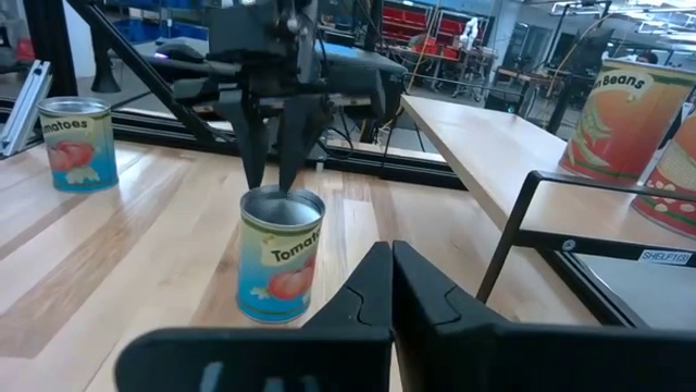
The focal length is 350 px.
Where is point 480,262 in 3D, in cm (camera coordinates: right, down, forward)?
(15.9, 8.1, 43.8)

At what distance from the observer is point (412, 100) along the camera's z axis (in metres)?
0.525

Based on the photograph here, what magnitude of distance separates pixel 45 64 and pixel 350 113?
1.657 feet

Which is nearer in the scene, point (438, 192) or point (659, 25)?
point (438, 192)

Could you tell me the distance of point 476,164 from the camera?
11.88 inches

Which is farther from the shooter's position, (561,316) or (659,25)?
(659,25)

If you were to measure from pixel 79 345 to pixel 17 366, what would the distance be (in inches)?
1.27

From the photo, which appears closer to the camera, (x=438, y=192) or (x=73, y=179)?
(x=73, y=179)

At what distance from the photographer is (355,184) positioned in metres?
0.584

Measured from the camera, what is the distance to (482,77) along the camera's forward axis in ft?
15.081

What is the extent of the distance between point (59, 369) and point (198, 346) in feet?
0.952

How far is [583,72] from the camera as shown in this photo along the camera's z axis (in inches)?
163.27

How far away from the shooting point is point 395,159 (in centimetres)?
66.0

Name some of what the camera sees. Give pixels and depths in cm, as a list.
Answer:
- tomato can (280, 256): 27.0 cm

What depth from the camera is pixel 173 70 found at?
0.908 metres

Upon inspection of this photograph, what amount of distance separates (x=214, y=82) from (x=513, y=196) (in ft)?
0.866

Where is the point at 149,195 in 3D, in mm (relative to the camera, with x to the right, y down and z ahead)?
(-259, -3, 447)

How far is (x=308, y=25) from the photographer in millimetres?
289
